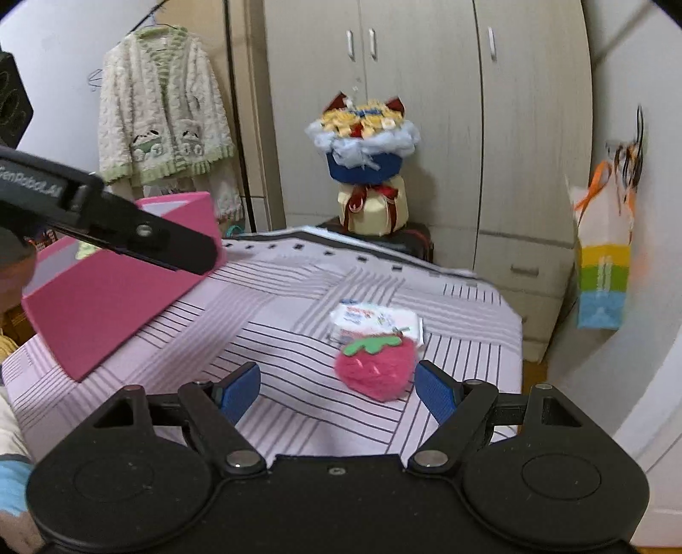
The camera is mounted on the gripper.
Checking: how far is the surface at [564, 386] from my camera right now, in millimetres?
About 722 mm.
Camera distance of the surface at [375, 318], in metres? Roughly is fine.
I'd say 0.29 m.
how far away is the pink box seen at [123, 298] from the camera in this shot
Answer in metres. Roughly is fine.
I'd estimate 0.30 m.
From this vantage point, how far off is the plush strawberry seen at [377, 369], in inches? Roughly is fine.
Around 9 in.
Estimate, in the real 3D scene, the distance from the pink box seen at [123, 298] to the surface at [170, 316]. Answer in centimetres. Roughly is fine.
7 cm or so.
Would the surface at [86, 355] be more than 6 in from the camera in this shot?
yes
